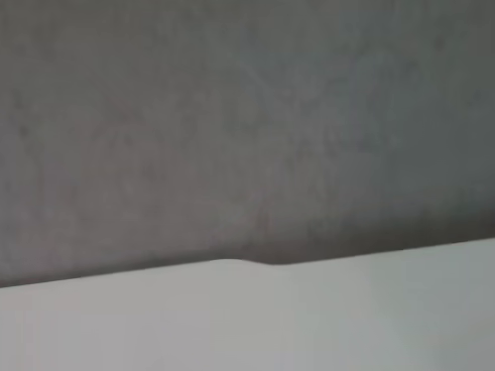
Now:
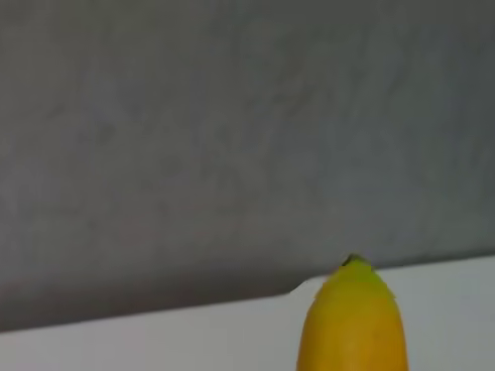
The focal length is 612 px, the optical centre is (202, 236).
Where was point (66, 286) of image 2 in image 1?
[355, 235]
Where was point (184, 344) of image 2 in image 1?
[491, 285]
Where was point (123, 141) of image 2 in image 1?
[421, 83]
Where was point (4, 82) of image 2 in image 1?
[315, 35]
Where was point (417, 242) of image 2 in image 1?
out of view
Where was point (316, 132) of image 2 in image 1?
out of view
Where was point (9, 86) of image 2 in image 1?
[319, 38]
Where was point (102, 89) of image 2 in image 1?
[404, 31]
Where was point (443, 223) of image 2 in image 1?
out of view
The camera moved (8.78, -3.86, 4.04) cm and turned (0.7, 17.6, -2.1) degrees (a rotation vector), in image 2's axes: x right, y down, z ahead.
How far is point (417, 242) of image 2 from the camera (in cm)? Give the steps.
Match in image 1: out of view, so can't triangulate
Depth by eye ≈ 69.2 cm
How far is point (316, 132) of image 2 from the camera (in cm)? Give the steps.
Match in image 1: out of view, so can't triangulate
Depth by eye ≈ 56.5 cm
